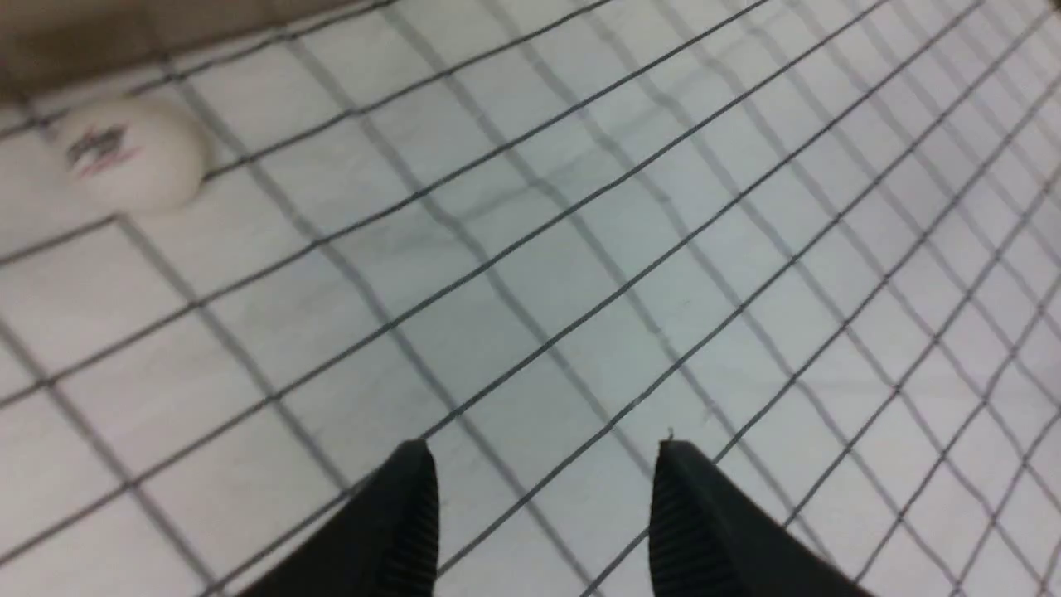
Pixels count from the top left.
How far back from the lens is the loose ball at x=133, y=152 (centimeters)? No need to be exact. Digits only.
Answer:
22
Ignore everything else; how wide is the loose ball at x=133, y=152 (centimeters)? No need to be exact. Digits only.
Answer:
4
